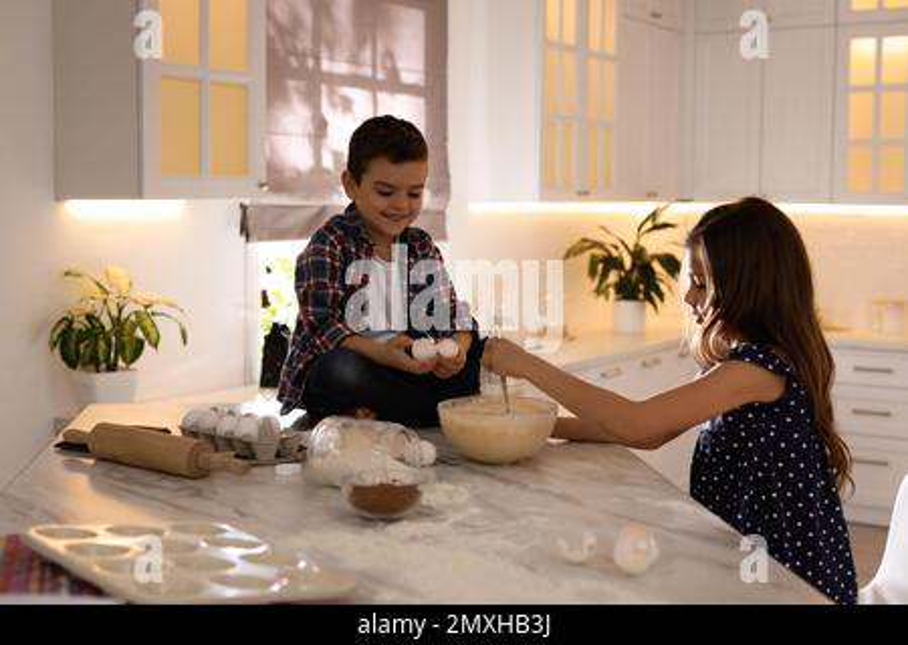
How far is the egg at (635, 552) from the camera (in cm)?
151.3
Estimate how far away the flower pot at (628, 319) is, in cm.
592.6
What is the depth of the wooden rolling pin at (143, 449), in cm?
205.3
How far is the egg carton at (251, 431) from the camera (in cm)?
218.2
